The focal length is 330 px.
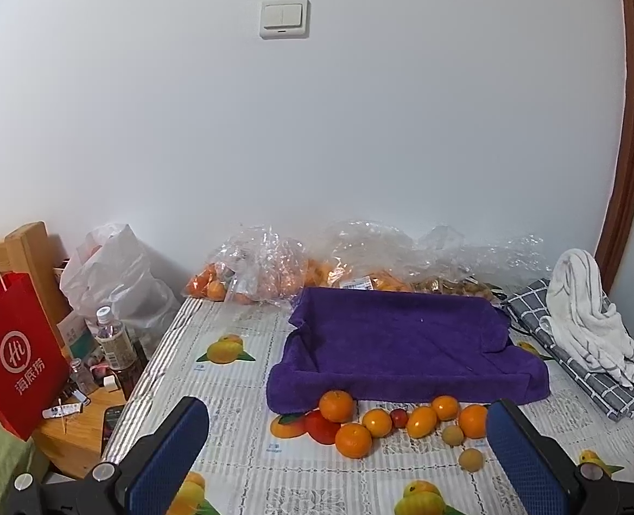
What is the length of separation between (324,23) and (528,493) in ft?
2.217

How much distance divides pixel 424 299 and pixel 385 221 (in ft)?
0.601

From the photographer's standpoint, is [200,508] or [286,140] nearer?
[200,508]

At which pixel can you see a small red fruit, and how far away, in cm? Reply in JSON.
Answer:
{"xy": [398, 418], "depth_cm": 34.2}

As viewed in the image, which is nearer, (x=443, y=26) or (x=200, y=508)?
(x=200, y=508)

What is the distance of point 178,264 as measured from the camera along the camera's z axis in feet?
2.371

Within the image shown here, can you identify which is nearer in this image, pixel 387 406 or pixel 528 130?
pixel 387 406

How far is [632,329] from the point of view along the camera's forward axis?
1.677 feet

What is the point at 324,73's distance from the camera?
1.806ft

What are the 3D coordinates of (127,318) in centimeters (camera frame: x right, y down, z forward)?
(-38.0, 10.6, 58.0)

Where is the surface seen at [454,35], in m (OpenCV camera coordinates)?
(0.243, -0.437, 0.495)

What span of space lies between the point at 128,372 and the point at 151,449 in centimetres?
56.8

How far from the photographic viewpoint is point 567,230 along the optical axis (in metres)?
0.627

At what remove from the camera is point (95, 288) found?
0.539 m

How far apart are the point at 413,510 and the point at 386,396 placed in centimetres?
15.5

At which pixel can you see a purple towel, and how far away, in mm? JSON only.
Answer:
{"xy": [402, 346], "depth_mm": 477}

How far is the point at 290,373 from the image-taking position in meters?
0.380

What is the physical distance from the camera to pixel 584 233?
2.046 ft

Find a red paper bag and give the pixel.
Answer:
(8, 356)

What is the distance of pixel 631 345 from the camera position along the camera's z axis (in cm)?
36.5
